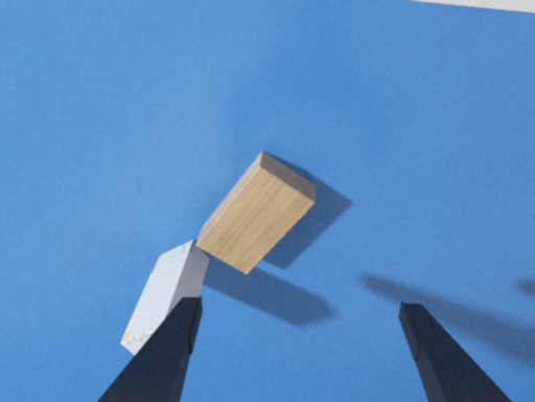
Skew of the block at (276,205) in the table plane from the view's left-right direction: 55 deg
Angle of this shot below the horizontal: 56 deg
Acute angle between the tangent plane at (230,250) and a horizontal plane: 0 deg
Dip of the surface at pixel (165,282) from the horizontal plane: 90 deg
